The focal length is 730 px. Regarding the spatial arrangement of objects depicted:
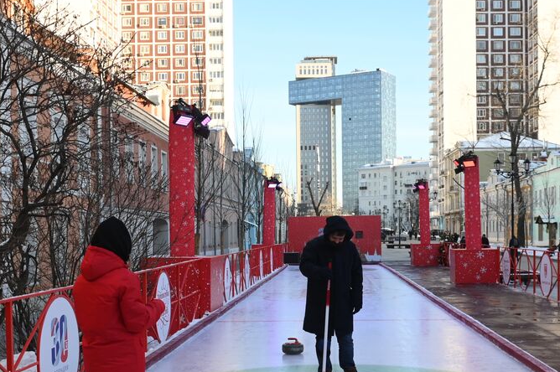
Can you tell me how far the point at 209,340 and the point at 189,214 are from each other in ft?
13.9

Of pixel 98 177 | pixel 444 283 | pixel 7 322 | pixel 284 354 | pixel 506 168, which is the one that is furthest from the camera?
pixel 506 168

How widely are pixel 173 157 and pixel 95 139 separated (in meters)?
2.55

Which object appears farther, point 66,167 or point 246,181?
point 246,181

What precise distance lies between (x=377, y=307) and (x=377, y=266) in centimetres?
1774

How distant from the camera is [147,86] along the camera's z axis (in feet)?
69.4

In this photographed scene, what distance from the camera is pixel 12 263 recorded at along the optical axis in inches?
412

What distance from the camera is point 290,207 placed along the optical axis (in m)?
71.6

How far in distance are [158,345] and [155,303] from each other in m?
5.78

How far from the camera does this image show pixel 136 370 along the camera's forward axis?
15.2 feet

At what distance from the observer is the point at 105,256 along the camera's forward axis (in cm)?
454

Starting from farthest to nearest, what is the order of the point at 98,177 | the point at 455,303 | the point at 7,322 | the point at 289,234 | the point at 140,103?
the point at 289,234 → the point at 140,103 → the point at 455,303 → the point at 98,177 → the point at 7,322

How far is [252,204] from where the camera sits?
51642 mm

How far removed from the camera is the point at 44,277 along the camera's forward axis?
12971mm

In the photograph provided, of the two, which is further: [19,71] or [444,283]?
[444,283]

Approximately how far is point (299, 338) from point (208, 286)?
3.55 metres

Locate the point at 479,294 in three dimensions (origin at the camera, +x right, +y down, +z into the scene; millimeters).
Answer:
(4976, 2715, 17950)

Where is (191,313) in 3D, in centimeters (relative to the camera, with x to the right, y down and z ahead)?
(-157, 228, 1298)

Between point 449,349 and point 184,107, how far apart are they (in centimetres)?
687

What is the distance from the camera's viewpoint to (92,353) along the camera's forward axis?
4.60 metres

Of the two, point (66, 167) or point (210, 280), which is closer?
point (66, 167)

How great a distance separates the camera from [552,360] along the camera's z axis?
8585 mm

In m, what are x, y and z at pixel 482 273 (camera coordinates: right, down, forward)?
(5.97, 2.58, 21.21)
